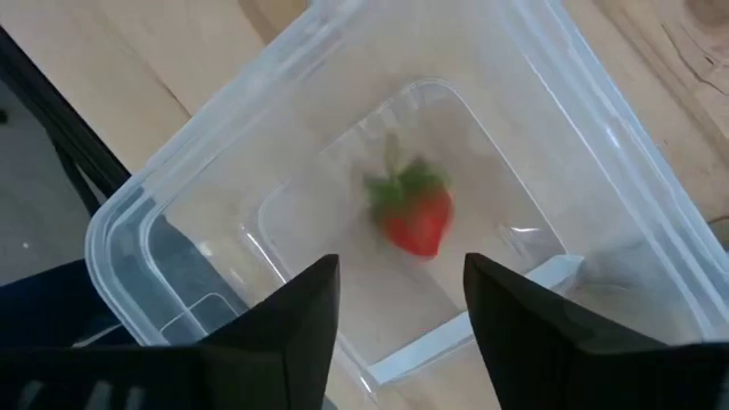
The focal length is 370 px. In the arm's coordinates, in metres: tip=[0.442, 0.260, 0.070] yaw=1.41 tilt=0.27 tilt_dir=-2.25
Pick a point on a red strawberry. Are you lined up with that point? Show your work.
Red strawberry: at (411, 203)
Where the gripper would land: (429, 212)
Gap right in the image ≈ -0.009 m
Gap up in the image ≈ 0.004 m
Image right, in the arm's axes = (cos(yaw), sin(yaw)) = (cos(1.41), sin(1.41)) = (0.160, 0.987)
Image up, in the arm's axes = (-sin(yaw), cos(yaw)) = (-0.987, 0.160)
Move = gap right × image right + gap up × image up = -0.009 × (0.160, 0.987) + 0.004 × (-0.987, 0.160) = (-0.005, -0.008) m
New position = tip + move = (0.442, 0.260) + (-0.005, -0.008) = (0.437, 0.252) m
Length of the move = √((-0.005)² + (-0.008)²) = 0.009 m
Lined up (within 0.02 m)? 0.009 < 0.02, so yes
